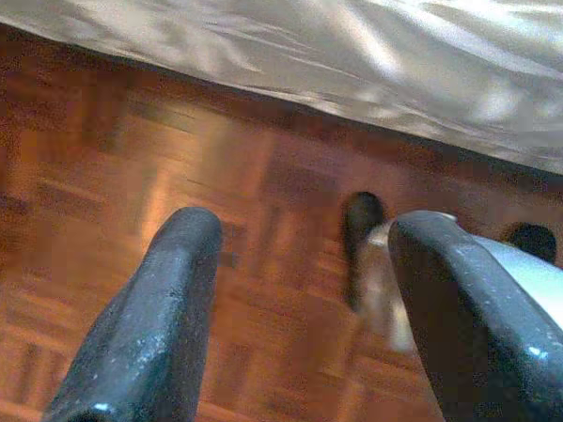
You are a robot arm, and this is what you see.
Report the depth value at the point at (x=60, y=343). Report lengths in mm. 698 mm
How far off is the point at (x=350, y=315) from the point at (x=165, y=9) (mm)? 543 mm
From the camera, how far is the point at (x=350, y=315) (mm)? 660 mm
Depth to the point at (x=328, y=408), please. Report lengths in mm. 681 mm
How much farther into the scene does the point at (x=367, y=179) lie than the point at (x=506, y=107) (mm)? 326 mm
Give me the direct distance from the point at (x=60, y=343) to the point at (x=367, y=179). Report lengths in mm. 637 mm
